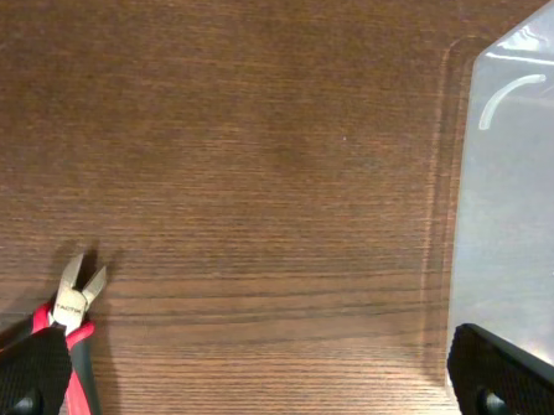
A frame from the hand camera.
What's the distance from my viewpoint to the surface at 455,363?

Its depth is about 3.8 inches.

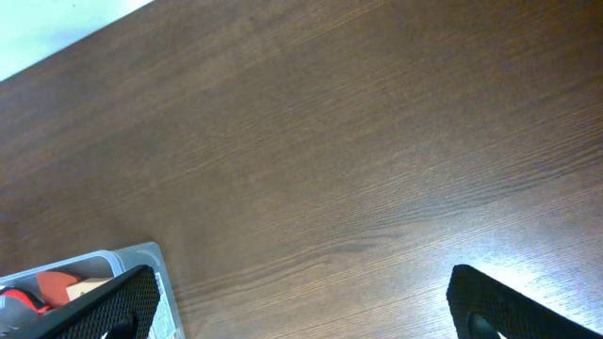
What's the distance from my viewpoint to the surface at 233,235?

Its depth is about 16.2 inches.

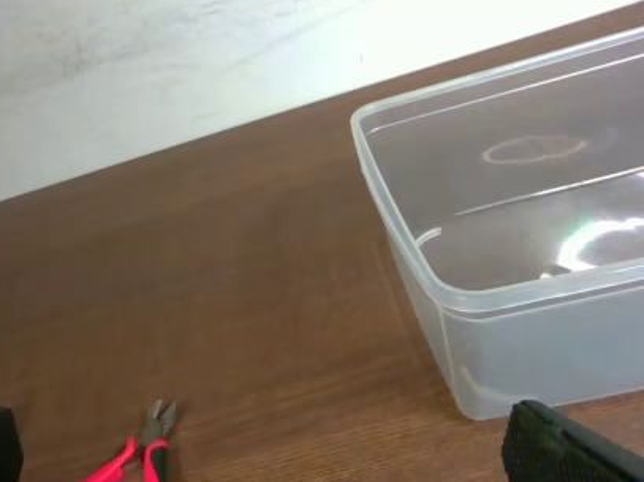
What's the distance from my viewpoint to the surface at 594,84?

Its depth is about 13.4 inches.

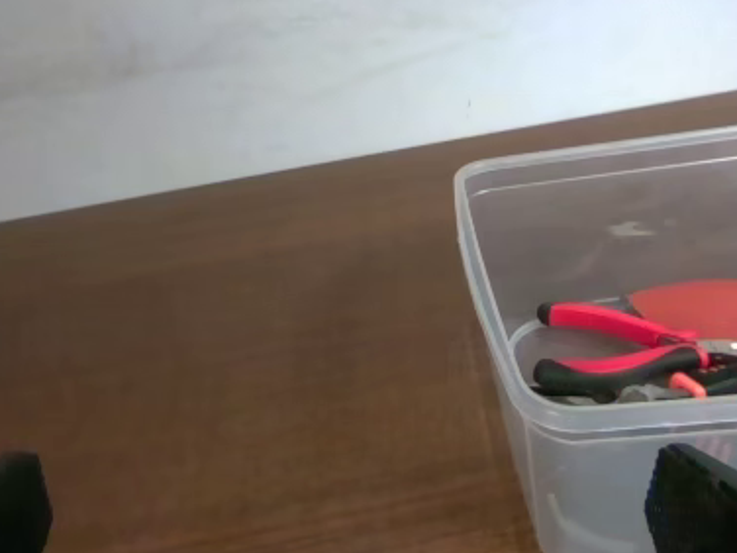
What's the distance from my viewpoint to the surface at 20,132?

Its depth is about 22.7 inches.

